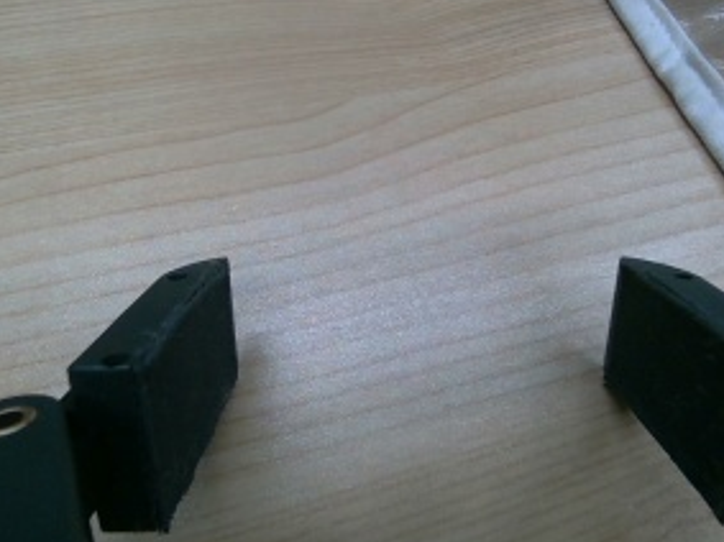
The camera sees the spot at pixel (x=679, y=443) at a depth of 9 cm.
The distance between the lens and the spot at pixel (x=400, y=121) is 17 cm.
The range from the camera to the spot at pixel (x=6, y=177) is 15 cm.
